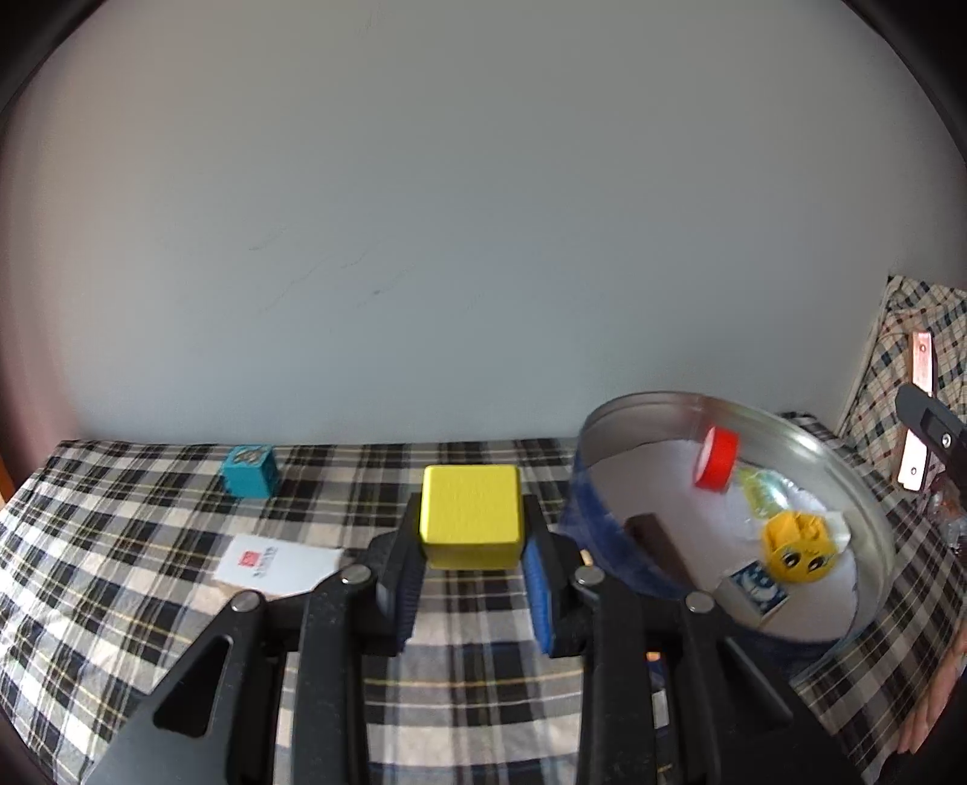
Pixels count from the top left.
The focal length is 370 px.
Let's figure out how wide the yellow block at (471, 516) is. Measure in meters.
about 0.028 meters
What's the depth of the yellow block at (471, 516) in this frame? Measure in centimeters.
about 9.8 centimeters
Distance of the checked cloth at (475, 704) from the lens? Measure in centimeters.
about 13.4 centimeters
